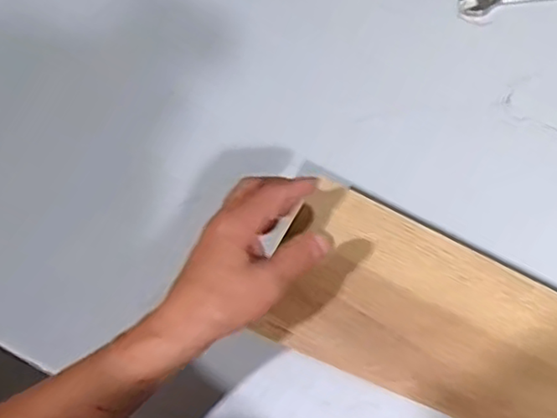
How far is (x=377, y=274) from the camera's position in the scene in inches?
21.55

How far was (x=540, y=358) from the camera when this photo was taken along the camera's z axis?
0.48 meters

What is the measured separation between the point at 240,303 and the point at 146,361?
0.07 m

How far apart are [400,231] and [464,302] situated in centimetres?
8.3

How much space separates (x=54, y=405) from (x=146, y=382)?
0.195ft

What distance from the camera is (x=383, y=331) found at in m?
0.53

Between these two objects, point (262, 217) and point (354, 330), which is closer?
point (262, 217)

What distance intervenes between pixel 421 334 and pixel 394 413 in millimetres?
99

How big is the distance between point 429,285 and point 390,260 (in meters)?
0.04

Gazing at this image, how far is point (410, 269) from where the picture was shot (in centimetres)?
54.3

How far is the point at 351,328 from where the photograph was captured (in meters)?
0.54

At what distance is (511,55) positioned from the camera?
0.67 m

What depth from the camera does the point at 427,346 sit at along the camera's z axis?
51.5 cm

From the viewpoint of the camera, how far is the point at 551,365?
0.48 meters

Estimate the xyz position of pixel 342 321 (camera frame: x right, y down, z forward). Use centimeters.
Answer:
(5.6, 9.5, 54.1)

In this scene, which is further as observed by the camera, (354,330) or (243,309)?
(354,330)

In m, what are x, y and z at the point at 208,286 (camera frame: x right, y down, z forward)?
(-0.044, 0.053, 0.445)

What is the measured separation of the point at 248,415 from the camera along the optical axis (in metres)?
0.60

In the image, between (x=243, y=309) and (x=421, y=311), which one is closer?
(x=243, y=309)

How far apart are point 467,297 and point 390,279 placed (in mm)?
67

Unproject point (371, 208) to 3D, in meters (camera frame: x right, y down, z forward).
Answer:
(0.083, 0.000, 0.562)
